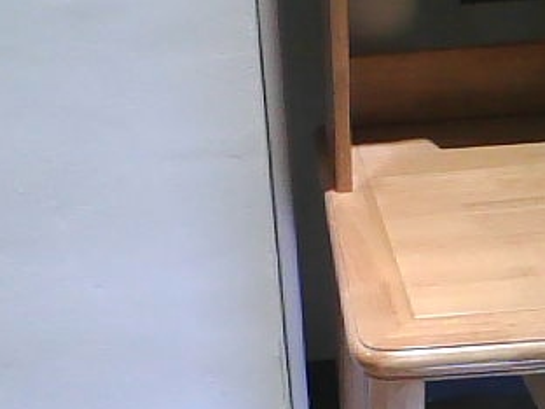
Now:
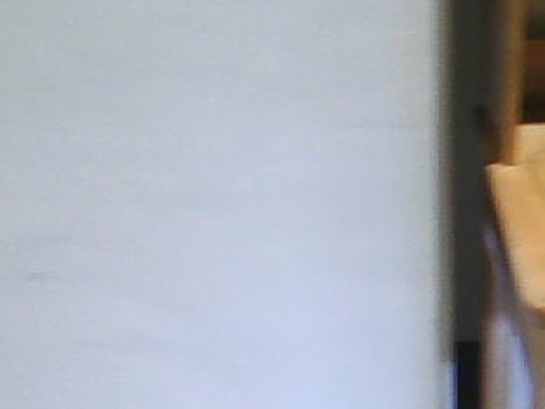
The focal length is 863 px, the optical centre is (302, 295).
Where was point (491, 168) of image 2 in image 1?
[328, 195]
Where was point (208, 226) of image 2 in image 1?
[25, 266]
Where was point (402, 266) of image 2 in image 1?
[241, 300]
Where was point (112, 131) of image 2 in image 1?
out of view
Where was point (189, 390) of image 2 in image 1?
out of view
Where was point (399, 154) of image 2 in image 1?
[228, 183]
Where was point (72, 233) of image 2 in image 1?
out of view
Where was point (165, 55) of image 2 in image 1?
out of view
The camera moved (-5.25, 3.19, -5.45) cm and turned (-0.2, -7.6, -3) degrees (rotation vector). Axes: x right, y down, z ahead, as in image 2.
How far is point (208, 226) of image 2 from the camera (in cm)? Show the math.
In image 1: (25, 266)
Lens distortion: small
Without the rotation = (25, 266) rotated by (0.2, 7.6, 3) degrees = (149, 253)
Parallax in x = 149 - 208 = -59 px
Pixels from centre = 149 - 302 = -153 px
Depth = (focal length * move right - pixels from centre * move ahead) / parallax = (863 * (-5.25) - (-153) * (-5.45)) / (-59) = (-4530.75 - 833.85) / (-59) = -5364.6 / (-59) = 90.9 cm
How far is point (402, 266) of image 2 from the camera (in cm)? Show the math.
In image 1: (241, 300)
Lens distortion: small
Without the rotation = (241, 300) rotated by (0.2, 7.6, 3) degrees = (355, 297)
Parallax in x = 355 - 402 = -47 px
Pixels from centre = 355 - 302 = 53 px
Depth = (focal length * move right - pixels from centre * move ahead) / parallax = (863 * (-5.25) - 53 * (-5.45)) / (-47) = (-4530.75 - (-288.85)) / (-47) = -4241.9 / (-47) = 90.3 cm
